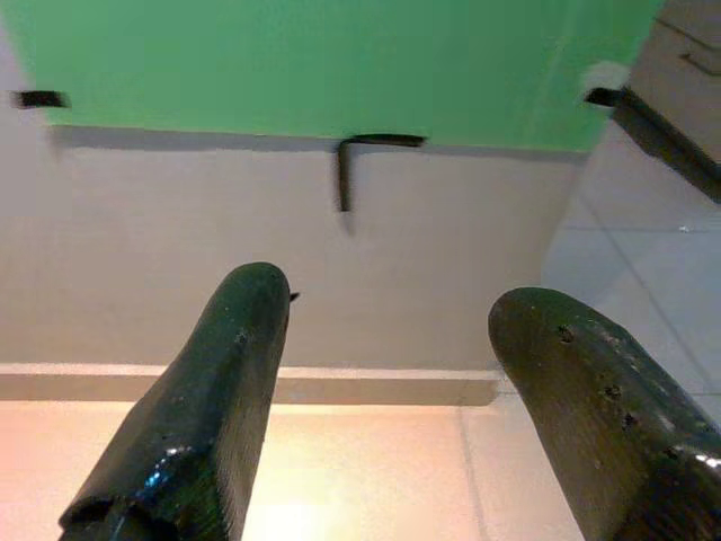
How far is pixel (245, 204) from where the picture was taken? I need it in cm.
Around 56.1 cm
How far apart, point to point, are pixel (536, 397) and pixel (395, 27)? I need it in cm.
Around 41.6 cm
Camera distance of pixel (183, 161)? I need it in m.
Around 0.518 m
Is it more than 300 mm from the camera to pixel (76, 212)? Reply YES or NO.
YES
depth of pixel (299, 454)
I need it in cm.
Around 78.9 cm
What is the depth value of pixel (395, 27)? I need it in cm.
Around 42.0 cm
